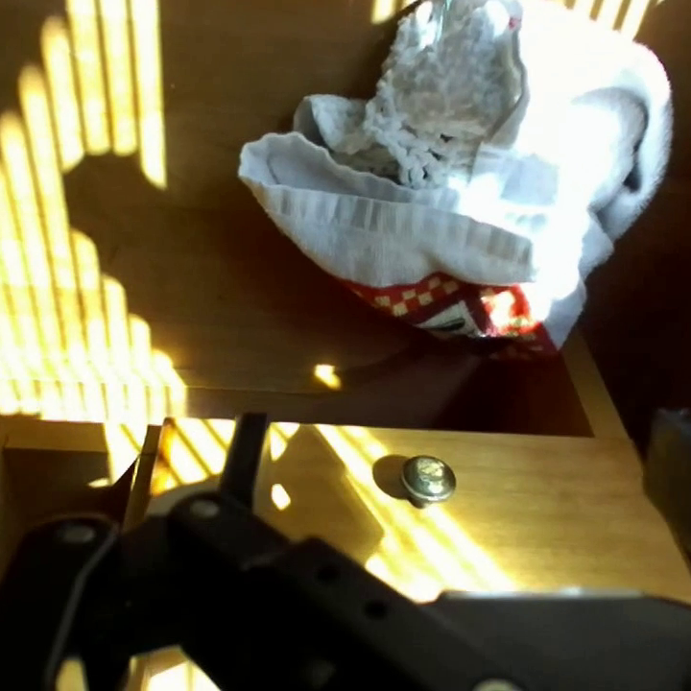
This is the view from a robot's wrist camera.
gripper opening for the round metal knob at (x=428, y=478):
2.1 cm
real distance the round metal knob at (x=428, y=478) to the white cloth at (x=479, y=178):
14.4 cm
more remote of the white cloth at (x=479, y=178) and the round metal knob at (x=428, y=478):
the white cloth
